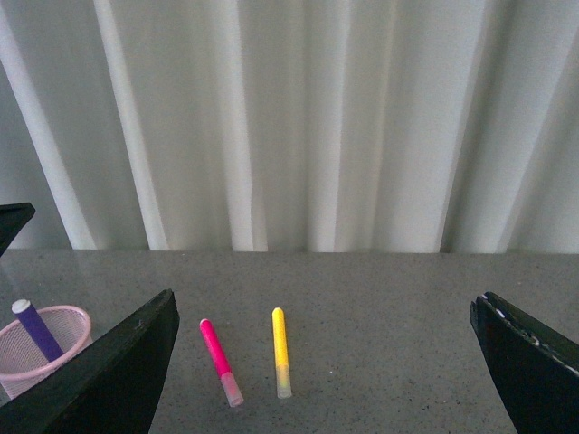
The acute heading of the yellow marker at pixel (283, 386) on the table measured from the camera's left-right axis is 85°.
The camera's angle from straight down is 61°.
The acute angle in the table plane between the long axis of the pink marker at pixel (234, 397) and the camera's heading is 27°.
